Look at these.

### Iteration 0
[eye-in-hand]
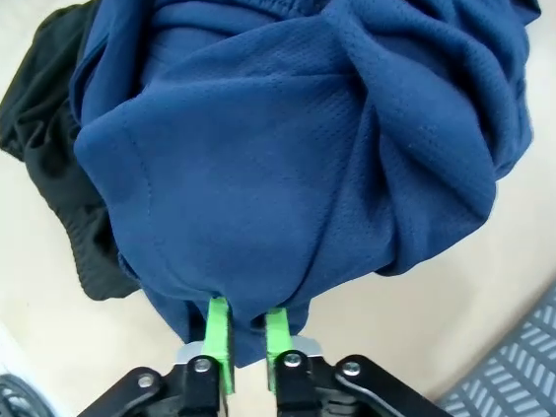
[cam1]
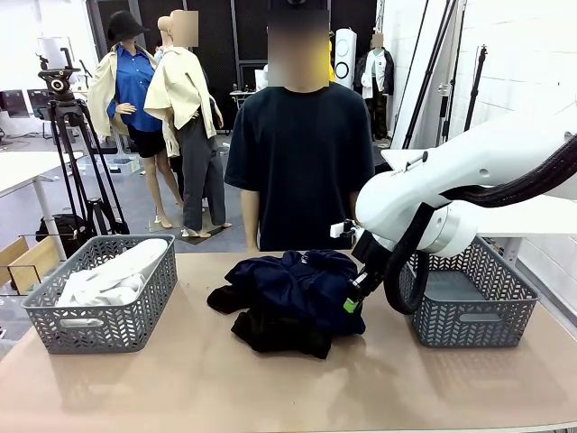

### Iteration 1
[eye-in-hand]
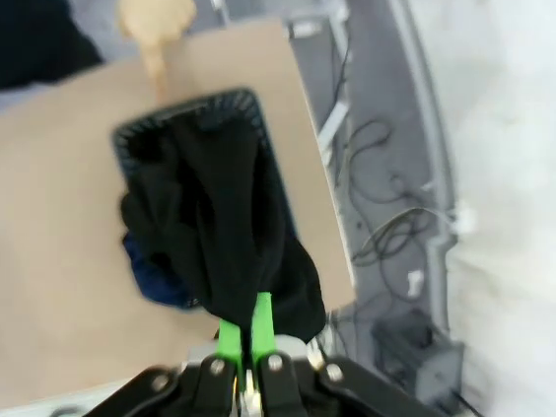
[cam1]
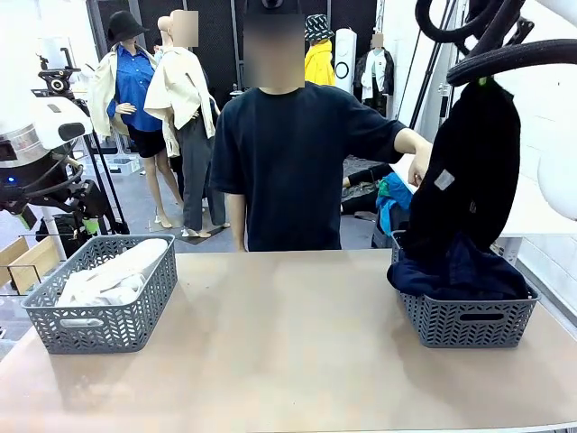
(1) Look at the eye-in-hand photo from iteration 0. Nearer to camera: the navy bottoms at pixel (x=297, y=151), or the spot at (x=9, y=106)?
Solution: the navy bottoms at pixel (x=297, y=151)
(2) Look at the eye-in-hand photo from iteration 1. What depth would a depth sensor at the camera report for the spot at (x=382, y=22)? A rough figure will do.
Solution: 1561mm
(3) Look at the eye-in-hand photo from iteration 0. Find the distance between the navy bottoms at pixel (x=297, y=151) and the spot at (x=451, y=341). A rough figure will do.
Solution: 183mm
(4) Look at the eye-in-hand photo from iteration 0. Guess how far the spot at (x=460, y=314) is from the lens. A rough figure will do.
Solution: 206mm
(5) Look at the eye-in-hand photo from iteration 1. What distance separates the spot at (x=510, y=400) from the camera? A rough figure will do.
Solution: 1364mm
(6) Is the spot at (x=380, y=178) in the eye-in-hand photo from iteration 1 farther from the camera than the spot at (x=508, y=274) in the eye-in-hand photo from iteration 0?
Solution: yes
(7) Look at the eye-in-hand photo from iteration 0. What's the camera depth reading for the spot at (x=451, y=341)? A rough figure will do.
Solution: 207mm
